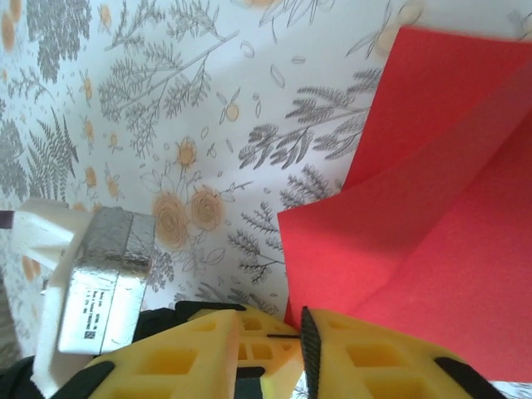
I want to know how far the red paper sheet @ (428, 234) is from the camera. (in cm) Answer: 13.1
